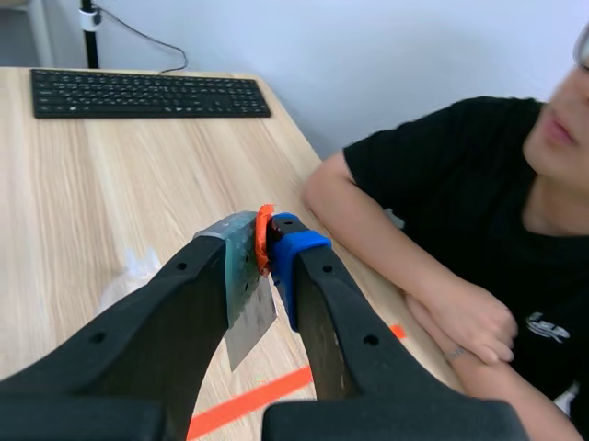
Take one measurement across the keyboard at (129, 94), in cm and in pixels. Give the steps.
True size ≈ 40.2 cm
Endpoints: (32, 94), (261, 94)
Size in the image = 261 − 32 = 229 px
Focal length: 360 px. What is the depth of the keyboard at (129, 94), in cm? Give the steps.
Depth = focal length × true size / size in the image = 360 × 40.2 / 229 = 63.2 cm
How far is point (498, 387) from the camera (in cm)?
43.8
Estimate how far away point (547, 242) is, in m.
0.431
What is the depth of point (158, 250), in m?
0.479
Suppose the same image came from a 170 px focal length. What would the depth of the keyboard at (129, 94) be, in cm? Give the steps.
Depth = focal length × true size / size in the image = 170 × 40.2 / 229 = 29.8 cm
